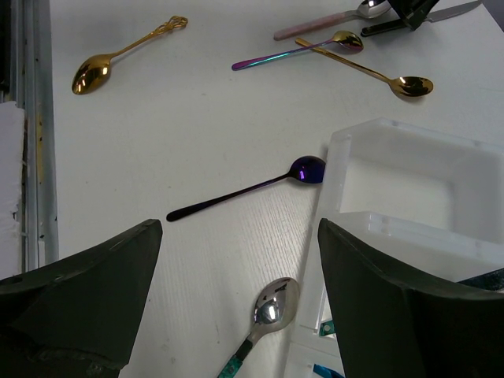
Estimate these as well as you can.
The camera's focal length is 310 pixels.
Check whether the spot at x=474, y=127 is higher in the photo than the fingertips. Yes
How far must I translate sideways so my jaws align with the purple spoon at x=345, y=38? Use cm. 14.3cm to the right
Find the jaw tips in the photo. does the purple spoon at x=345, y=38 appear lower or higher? Higher
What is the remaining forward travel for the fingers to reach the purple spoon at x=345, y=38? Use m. Approximately 0.387m
